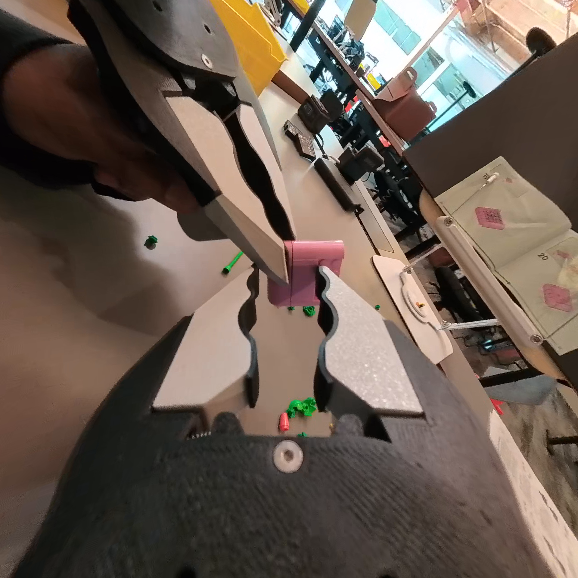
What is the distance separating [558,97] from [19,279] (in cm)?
61.1

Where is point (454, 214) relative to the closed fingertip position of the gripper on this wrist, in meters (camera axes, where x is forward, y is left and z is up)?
(0.210, -0.247, 0.097)

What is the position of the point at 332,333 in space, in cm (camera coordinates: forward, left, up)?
(8.8, -1.6, -1.6)

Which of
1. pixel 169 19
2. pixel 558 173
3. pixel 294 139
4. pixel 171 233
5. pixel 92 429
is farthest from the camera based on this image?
pixel 294 139

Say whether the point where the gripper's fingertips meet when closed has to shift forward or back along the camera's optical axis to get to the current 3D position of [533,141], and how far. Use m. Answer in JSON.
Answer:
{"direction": "forward", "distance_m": 0.185}

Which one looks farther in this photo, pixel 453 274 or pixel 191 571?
pixel 453 274

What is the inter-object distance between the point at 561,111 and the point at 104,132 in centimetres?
53.2

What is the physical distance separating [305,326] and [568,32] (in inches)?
258.99

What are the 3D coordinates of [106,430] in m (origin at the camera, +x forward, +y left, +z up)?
(0.058, 0.044, -0.034)

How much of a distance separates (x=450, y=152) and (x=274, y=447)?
18.61 inches

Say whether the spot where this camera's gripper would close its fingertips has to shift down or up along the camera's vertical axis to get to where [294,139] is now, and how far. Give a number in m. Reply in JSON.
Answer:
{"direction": "up", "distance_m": 0.308}

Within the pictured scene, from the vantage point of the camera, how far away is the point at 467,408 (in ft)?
0.207

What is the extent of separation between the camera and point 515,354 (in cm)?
336.8

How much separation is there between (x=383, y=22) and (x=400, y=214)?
221.02 inches

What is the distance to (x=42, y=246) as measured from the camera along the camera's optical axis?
151mm

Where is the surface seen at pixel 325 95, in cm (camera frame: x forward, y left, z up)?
(64.2, -9.8, 51.3)

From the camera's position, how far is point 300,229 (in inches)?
14.32

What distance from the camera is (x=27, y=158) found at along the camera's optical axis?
147mm

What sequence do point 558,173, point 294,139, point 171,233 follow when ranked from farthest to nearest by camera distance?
point 294,139 → point 558,173 → point 171,233

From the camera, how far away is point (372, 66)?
490.3cm

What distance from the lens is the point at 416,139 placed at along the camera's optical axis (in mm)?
2675

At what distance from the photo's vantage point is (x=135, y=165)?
12.3 centimetres

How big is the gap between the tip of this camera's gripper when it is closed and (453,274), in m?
2.244

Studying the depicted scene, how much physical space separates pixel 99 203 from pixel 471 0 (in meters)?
7.926

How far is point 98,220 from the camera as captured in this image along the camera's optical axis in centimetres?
18.1

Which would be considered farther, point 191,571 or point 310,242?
point 310,242

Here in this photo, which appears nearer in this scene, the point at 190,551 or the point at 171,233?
the point at 190,551
